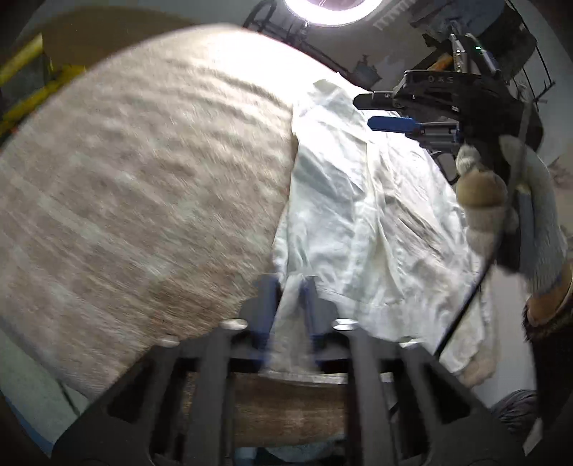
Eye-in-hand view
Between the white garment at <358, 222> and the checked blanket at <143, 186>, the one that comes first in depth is the checked blanket.
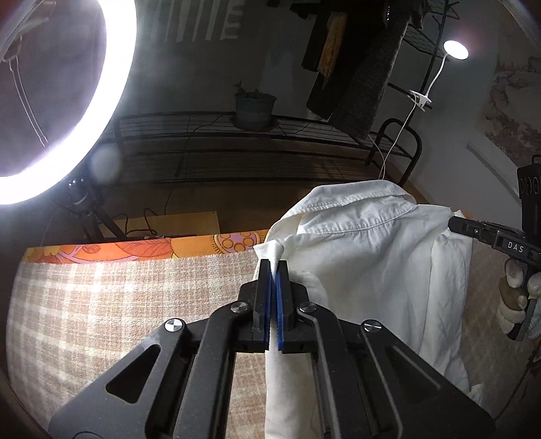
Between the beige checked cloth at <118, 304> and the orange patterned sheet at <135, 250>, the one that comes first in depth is the beige checked cloth.
